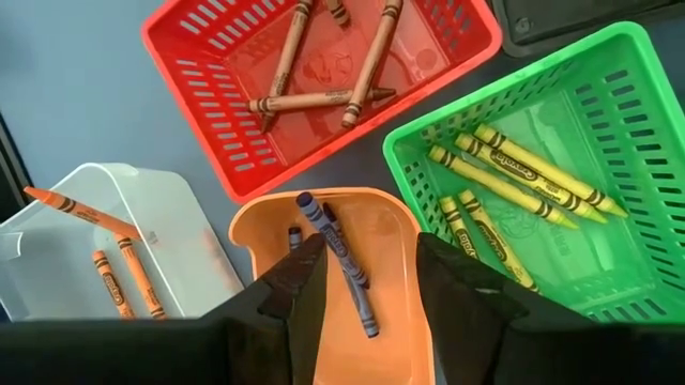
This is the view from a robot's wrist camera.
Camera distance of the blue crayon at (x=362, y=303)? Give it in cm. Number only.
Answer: 22.3
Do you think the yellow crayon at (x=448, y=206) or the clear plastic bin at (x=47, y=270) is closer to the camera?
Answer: yellow crayon
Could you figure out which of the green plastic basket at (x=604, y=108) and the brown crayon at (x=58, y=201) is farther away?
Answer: brown crayon
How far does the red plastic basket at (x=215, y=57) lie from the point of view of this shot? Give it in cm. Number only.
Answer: 22.6
